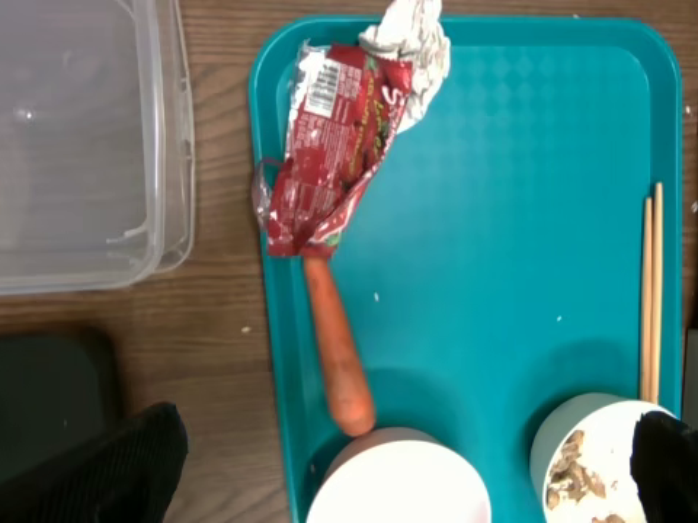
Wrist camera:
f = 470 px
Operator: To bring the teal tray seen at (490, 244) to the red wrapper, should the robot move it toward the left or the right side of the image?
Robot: left
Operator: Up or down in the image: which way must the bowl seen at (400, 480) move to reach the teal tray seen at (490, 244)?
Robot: up
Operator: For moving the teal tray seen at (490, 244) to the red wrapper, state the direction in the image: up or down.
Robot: up
